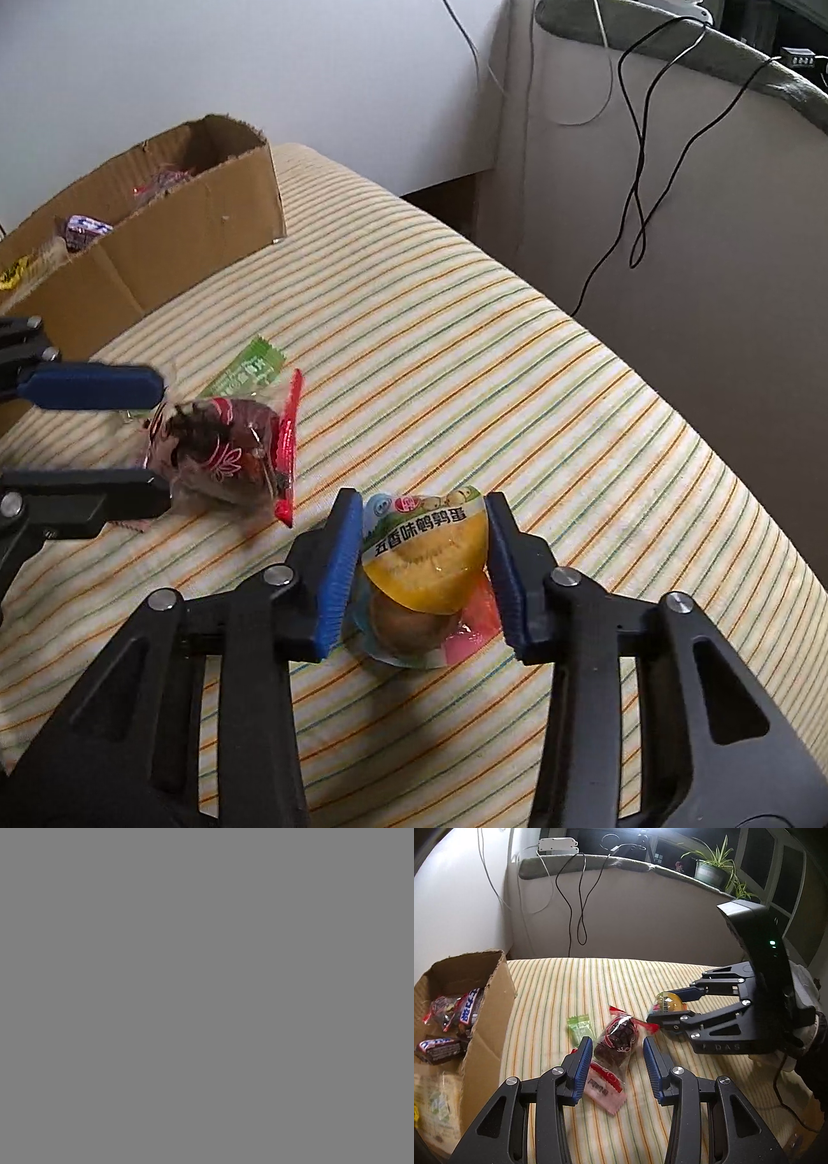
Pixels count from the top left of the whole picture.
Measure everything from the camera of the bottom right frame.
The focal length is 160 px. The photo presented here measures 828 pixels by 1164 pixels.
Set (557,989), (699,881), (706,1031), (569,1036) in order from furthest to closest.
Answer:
1. (699,881)
2. (557,989)
3. (569,1036)
4. (706,1031)

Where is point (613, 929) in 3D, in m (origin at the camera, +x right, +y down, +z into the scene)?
(-0.017, -0.247, 0.527)

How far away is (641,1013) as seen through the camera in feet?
0.627

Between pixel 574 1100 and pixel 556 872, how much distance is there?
0.546 m

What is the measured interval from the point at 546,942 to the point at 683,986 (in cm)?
50.0

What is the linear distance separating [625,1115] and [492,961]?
21.2cm

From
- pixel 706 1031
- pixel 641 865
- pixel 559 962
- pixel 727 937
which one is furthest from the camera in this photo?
pixel 727 937

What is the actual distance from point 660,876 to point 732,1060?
1.795 feet

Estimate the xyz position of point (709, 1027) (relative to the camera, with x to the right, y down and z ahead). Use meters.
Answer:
(0.080, 0.024, 0.120)

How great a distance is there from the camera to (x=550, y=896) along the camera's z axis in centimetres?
40.3

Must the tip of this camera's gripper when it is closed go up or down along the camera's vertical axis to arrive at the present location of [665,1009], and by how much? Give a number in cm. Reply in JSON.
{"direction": "up", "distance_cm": 2.4}

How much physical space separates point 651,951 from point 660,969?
0.389 meters

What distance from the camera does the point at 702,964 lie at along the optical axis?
28.20 inches

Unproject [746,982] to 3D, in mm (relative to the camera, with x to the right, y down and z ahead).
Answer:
(127, -16, 118)

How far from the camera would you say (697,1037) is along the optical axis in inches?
4.33

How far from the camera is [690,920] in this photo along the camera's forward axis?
53.2cm

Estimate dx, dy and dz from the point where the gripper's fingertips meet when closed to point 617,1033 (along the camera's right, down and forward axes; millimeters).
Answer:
(0, -7, -1)

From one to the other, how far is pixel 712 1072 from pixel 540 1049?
19.0cm

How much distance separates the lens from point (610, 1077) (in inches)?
4.82

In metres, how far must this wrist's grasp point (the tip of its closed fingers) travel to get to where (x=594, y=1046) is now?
0.028

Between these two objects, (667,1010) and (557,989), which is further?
(557,989)

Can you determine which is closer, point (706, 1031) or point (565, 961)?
point (706, 1031)

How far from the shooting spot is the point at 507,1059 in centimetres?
12.1

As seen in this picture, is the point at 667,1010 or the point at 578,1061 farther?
the point at 667,1010

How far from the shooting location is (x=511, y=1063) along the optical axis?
0.121 meters

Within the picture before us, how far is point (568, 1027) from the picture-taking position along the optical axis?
0.160m

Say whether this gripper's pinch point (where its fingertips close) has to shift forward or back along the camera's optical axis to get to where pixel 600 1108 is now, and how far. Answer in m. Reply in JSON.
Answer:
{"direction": "back", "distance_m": 0.019}
